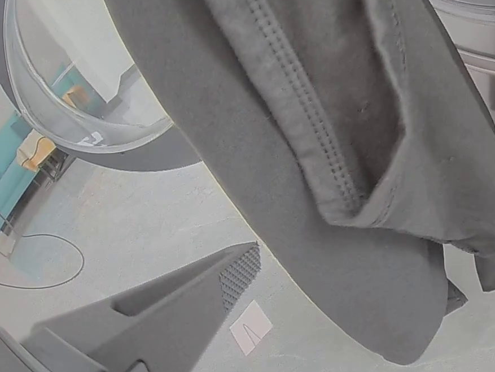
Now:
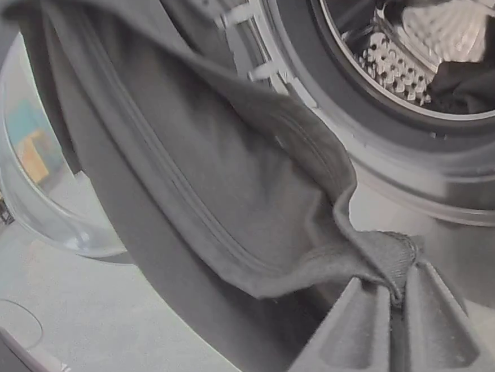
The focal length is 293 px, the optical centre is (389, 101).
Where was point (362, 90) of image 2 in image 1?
out of view
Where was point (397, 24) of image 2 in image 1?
out of view
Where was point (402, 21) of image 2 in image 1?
out of view
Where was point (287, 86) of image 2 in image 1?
out of view
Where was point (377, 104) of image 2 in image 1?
out of view
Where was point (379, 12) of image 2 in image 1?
out of view
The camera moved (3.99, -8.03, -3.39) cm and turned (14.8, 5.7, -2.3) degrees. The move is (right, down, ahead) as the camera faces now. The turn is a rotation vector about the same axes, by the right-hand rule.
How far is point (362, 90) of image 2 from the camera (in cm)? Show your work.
Same point in image 1: out of view, so can't triangulate
Depth by eye ~ 38.4 cm
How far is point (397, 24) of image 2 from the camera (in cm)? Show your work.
Same point in image 1: out of view, so can't triangulate
Depth by eye ~ 57.0 cm
